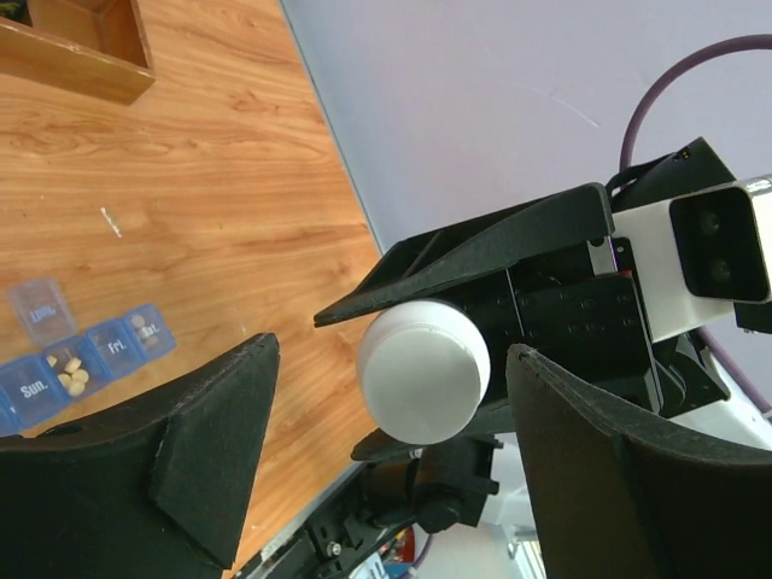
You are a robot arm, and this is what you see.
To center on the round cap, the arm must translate right.
